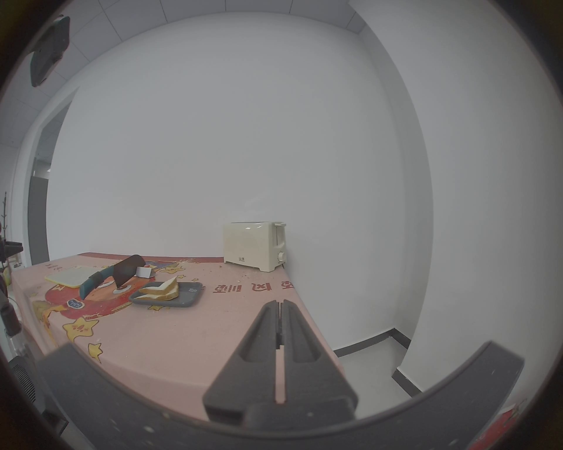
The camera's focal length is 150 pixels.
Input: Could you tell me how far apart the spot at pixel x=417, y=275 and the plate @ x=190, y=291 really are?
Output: 132.1 centimetres
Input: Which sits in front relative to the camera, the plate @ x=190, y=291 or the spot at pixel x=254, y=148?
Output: the plate @ x=190, y=291
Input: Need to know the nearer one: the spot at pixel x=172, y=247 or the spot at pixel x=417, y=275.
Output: the spot at pixel x=172, y=247
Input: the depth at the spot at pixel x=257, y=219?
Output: 70.3 centimetres
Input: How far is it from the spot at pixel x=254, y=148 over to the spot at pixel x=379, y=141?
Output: 78.3 centimetres
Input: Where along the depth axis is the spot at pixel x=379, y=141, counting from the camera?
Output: 79.4 centimetres
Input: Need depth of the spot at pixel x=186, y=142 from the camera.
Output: 63.4 centimetres
